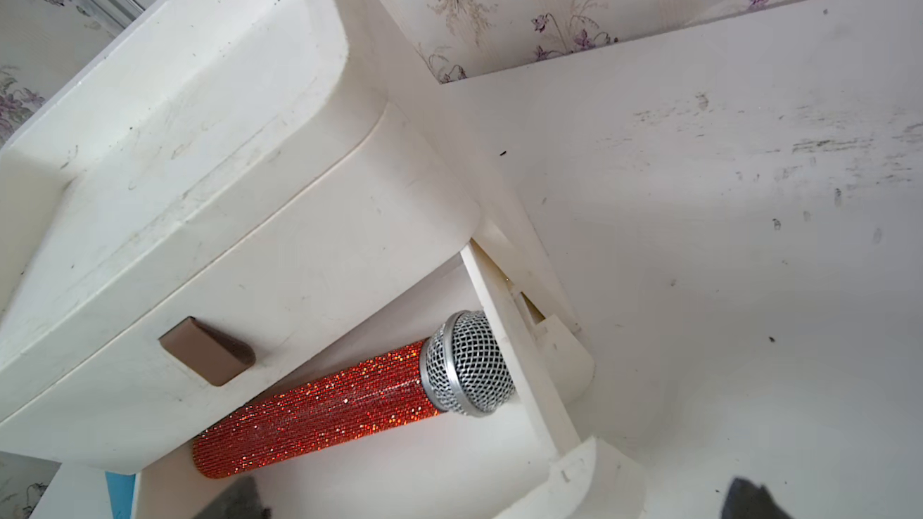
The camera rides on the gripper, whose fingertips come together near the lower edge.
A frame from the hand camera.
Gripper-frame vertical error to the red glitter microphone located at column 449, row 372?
Down by 7.1 centimetres
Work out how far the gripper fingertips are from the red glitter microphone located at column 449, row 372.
About 13.9 centimetres
